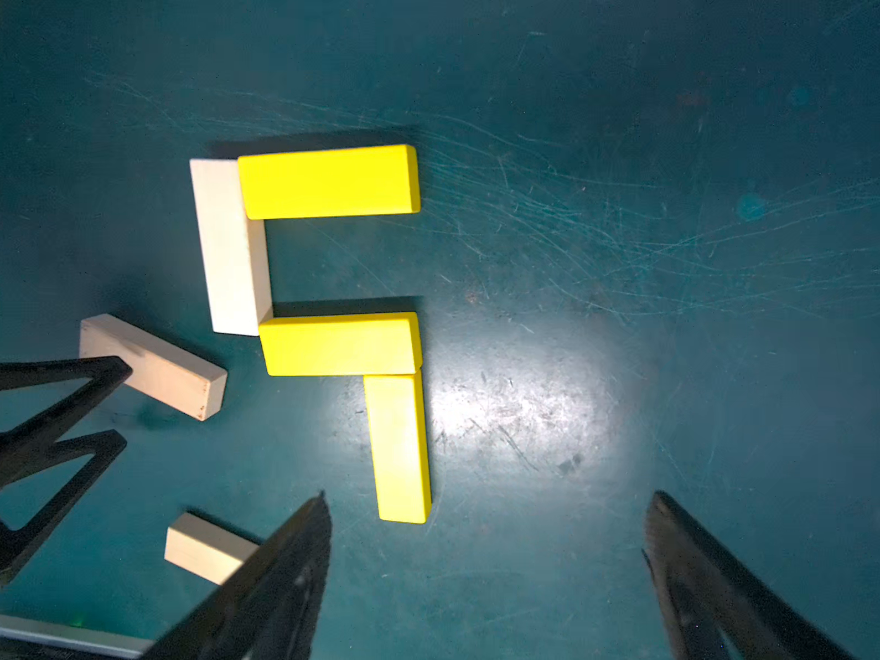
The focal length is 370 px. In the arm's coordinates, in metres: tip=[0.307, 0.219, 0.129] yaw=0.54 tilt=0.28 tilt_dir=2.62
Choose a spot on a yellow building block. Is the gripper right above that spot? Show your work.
Yellow building block: at (357, 344)
Spot straight below the gripper: (510, 372)
Offset right in the picture: about -0.081 m
Offset up in the picture: about 0.016 m
Picture right, in the arm's axes = (cos(yaw), sin(yaw)) = (cos(0.54), sin(0.54)) = (0.858, 0.514)
Picture up, in the arm's axes = (-sin(yaw), cos(yaw)) = (-0.514, 0.858)
Move = offset right * picture right + offset up * picture up = -0.081 * (0.858, 0.514) + 0.016 * (-0.514, 0.858) = (-0.078, -0.028) m
Target = tip + move = (0.307, 0.219) + (-0.078, -0.028) = (0.229, 0.191) m
Length of the move = sqrt((-0.078)^2 + (-0.028)^2) = 0.083 m
Lined up (within 0.02 m)? 0.083 >= 0.02, so no
